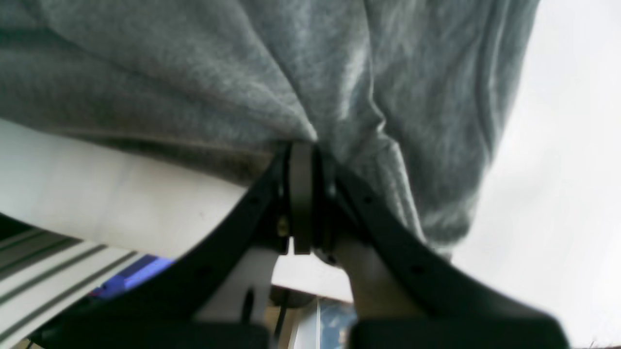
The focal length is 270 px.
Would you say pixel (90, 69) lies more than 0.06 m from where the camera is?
Yes.
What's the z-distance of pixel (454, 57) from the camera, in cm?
12.4
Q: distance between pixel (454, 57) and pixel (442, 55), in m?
0.006
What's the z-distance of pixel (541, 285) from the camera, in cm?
14.8
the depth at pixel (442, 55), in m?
0.125
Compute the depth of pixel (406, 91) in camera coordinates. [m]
0.128
